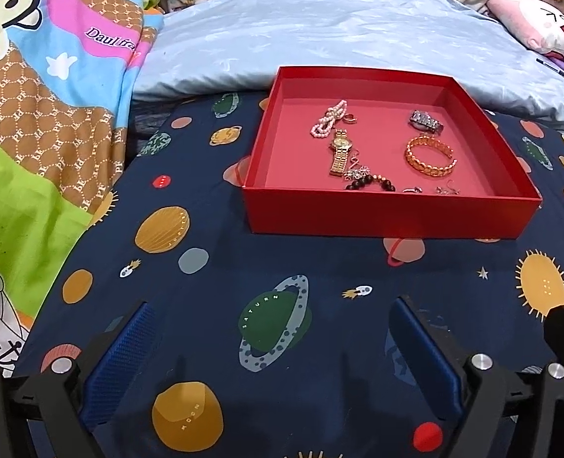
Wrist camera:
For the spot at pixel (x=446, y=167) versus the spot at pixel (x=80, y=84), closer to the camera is the spot at pixel (x=446, y=167).
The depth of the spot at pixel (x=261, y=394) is 6.5 inches.
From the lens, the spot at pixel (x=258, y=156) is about 9.7 inches away.
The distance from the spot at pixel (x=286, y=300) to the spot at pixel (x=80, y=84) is 17.4 inches.
